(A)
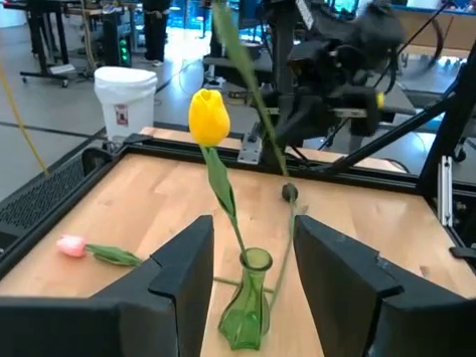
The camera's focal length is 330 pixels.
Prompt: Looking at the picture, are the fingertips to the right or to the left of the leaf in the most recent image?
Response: Right

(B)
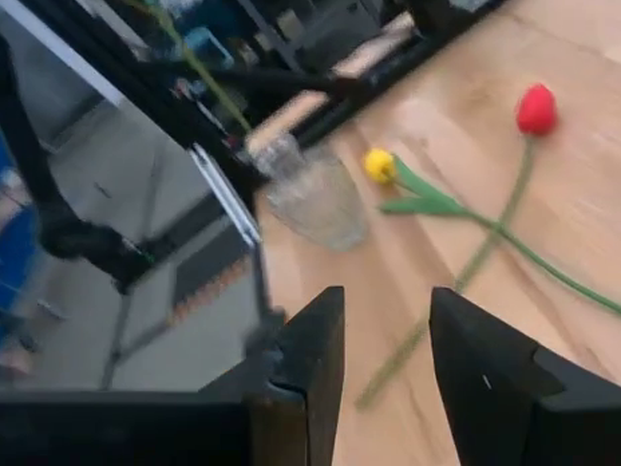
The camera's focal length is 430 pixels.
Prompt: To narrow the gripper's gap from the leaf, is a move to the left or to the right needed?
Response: Right

